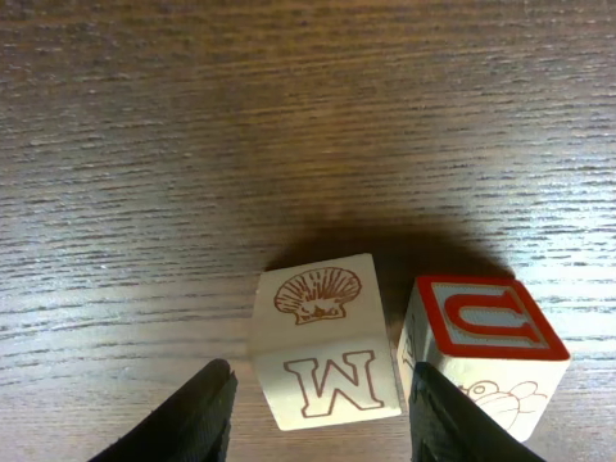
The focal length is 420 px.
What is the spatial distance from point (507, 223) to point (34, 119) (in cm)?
11.6

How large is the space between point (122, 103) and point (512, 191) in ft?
0.31

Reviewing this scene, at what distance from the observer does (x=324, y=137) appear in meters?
0.10

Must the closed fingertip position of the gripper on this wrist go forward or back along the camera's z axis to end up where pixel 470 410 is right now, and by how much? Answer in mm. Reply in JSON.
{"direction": "back", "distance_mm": 26}

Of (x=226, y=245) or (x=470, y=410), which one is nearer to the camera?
(x=470, y=410)

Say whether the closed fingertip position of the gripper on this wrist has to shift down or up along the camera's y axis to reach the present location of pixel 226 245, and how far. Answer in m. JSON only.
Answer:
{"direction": "up", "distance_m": 0.031}

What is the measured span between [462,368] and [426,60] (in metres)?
0.07

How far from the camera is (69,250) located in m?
0.11

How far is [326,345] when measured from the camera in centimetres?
9.1

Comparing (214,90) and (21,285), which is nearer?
(214,90)

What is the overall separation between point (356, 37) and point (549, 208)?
0.06 metres

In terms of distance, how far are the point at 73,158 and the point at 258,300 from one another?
55 millimetres

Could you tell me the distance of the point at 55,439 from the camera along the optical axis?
0.506ft

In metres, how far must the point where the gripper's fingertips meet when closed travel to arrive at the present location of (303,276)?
0.03

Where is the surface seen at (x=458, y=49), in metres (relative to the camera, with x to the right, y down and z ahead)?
(0.031, -0.038, 0.085)

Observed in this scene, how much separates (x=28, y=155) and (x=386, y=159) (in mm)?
85

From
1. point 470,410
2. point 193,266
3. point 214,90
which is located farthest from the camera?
point 193,266

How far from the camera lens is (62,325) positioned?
0.13m

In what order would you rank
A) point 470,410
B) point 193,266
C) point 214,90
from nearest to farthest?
point 470,410, point 214,90, point 193,266

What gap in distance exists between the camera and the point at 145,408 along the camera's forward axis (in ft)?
0.47

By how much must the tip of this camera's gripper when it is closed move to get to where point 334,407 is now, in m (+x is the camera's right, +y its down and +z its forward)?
(0.004, 0.007, 0.002)

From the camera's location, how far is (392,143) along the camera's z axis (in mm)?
96

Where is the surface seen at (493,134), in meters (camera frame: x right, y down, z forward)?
(0.043, -0.022, 0.094)

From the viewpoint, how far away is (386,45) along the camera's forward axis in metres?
0.09

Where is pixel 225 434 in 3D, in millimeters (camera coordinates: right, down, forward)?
(-18, 45, 92)

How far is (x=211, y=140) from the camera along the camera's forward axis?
0.10m
